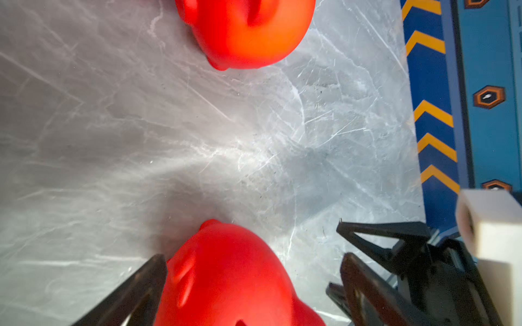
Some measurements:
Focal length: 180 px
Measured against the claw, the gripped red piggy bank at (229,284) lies left.
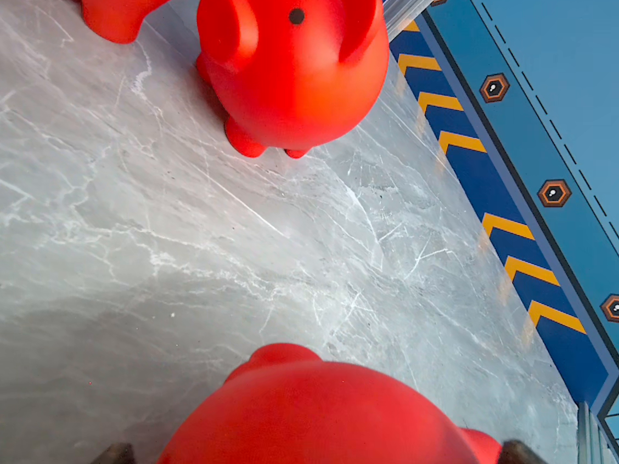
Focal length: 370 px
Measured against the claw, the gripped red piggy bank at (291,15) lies left.
